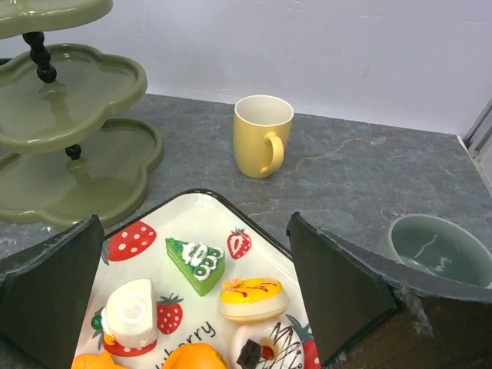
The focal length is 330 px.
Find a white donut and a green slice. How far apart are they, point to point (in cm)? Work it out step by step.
White donut: at (273, 334), depth ≈ 30.4 cm
Green slice: at (198, 259), depth ≈ 35.5 cm
Offset in the image plane ≈ 8.9 cm
Depth offset = 35.5 − 30.4 = 5.1 cm
Total distance = √(offset in the image plane² + depth offset²) = √(8.9² + 5.1²) = 10.3 cm
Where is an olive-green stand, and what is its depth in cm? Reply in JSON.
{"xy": [42, 101], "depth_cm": 41.6}
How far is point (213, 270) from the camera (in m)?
0.351
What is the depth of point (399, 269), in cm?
8.6
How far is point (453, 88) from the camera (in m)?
0.554
